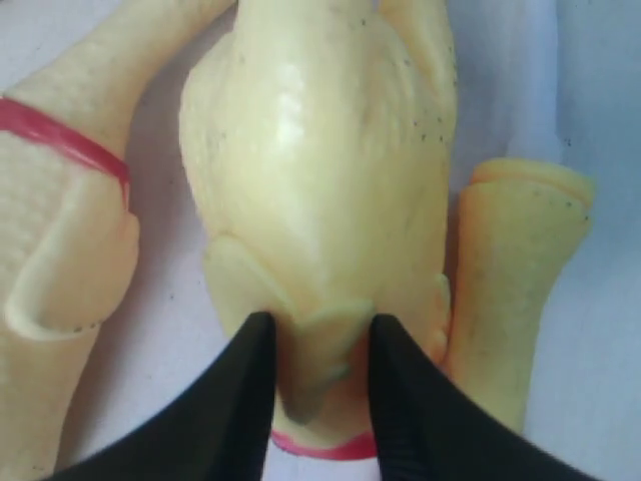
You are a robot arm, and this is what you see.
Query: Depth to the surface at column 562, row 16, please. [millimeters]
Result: 194 millimeters
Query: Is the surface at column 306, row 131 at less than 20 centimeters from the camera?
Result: yes
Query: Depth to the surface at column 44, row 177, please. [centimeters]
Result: 13.6 centimeters
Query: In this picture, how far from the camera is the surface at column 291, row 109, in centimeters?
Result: 10.5 centimeters
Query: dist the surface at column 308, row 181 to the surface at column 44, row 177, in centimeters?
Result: 7.9 centimeters
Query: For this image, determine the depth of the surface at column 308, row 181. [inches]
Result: 4.1 inches
